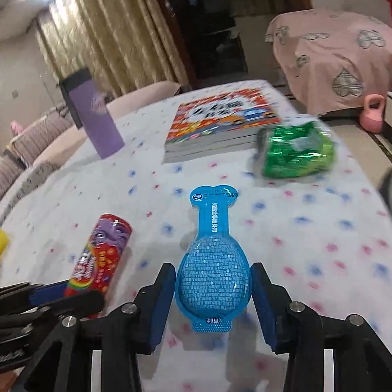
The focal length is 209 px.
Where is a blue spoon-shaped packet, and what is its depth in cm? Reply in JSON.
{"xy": [213, 263], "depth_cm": 10.6}
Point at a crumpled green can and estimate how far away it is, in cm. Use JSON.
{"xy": [297, 149], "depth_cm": 19.2}
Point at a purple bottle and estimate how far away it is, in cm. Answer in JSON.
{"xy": [94, 117], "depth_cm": 31.9}
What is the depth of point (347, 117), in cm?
112.4
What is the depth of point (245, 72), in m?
2.767
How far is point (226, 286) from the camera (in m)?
0.098
